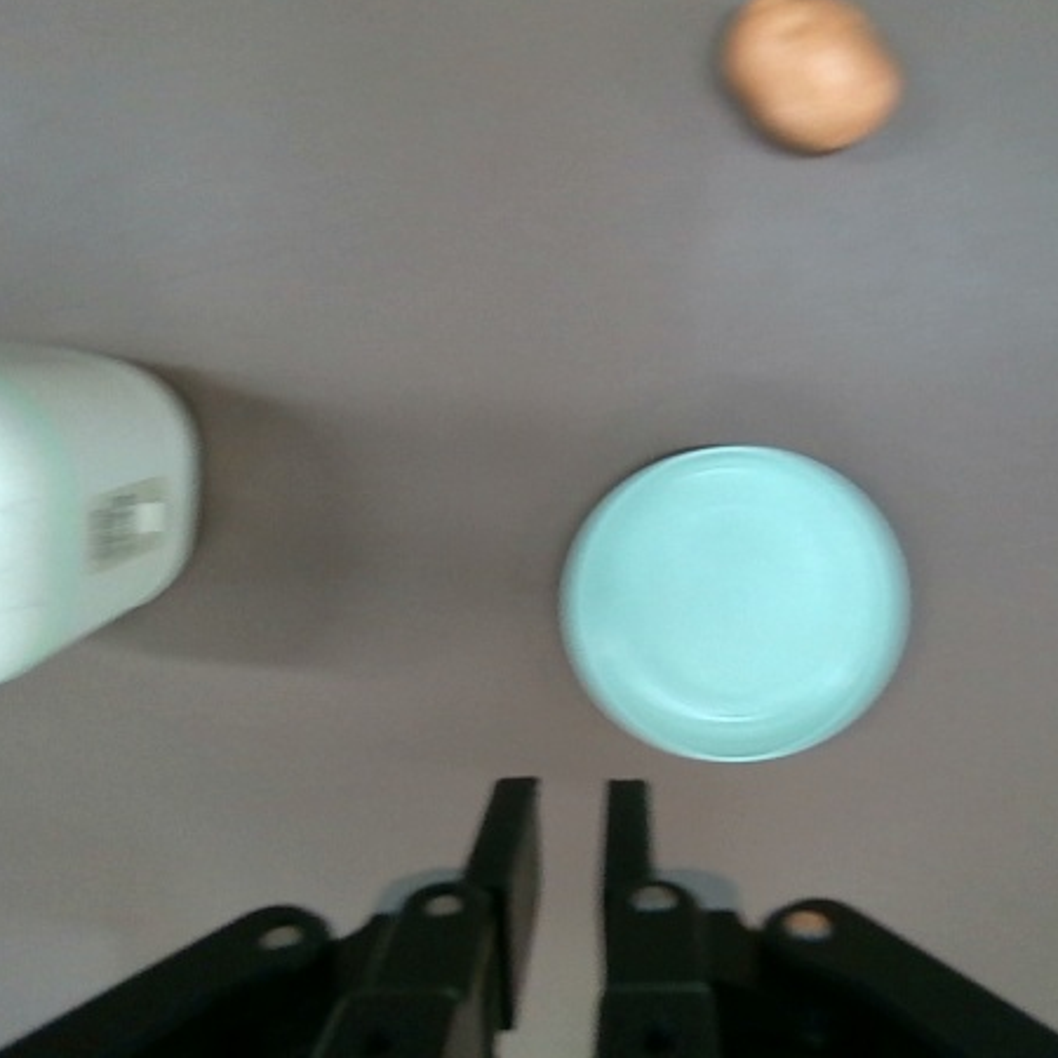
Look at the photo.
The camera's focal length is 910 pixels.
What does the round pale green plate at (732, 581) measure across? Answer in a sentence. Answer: Width-wise, the round pale green plate at (732, 581) comes in at 212 millimeters.
